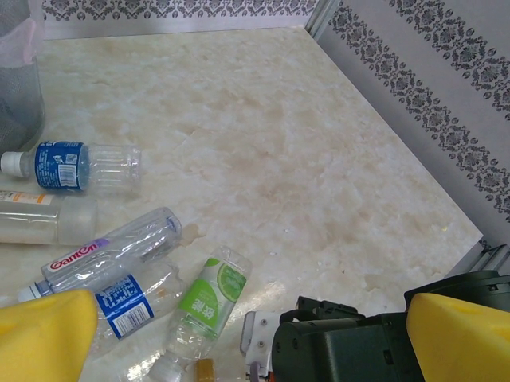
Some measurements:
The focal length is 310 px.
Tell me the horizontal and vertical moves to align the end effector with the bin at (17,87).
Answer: 10.4 inches left, 1.0 inches up
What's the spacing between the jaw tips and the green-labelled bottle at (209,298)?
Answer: 11.0 inches
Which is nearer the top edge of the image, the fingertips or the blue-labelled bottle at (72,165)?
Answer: the blue-labelled bottle at (72,165)
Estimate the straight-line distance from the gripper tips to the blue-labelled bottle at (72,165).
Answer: 14.2 inches
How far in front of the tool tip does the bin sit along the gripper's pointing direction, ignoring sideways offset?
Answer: 11.6 inches
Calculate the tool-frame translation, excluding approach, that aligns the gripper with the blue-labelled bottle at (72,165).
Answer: 8.6 inches left, 2.5 inches down
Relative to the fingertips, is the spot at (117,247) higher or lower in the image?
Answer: higher
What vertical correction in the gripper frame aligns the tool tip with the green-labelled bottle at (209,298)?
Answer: 7.5 inches down
